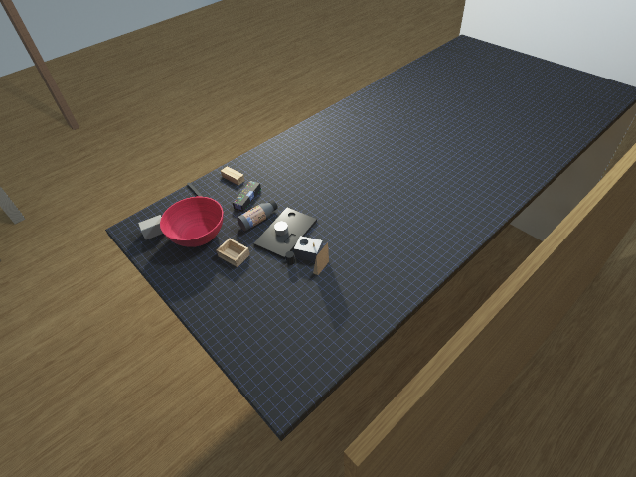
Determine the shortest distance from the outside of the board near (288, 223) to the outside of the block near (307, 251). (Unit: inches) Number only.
0.4
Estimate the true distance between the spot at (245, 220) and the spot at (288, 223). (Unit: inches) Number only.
4.9
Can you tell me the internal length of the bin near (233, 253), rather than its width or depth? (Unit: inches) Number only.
2.4
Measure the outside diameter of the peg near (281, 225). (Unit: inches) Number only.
1.5
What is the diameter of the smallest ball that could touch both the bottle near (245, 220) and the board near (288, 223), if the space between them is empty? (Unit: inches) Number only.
0.7
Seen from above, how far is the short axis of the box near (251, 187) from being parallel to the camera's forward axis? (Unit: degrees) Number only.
66
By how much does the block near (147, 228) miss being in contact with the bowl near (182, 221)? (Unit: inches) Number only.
0.6
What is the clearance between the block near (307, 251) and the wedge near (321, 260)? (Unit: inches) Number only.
0.4
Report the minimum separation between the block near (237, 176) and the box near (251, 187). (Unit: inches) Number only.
1.6
